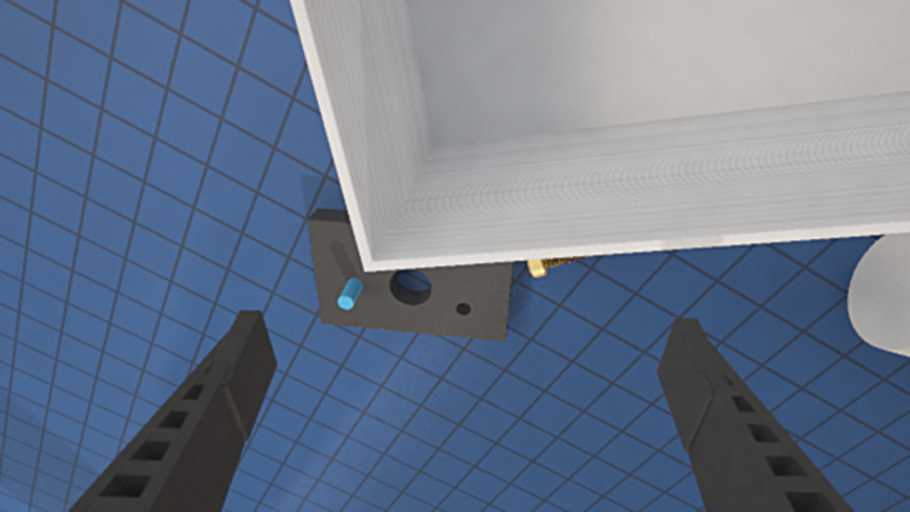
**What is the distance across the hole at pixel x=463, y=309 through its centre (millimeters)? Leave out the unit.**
7

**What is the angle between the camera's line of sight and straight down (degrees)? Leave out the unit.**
30

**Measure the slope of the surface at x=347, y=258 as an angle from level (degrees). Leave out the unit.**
0

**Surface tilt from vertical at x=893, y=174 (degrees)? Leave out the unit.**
0

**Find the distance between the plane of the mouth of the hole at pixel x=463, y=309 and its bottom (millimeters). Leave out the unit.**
5

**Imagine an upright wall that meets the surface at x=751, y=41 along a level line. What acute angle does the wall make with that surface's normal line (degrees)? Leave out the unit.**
0

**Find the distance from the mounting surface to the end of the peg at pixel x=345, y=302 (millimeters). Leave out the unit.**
14

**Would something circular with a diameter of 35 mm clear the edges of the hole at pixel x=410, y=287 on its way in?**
no

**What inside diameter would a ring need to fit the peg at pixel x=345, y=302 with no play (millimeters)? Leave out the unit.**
7

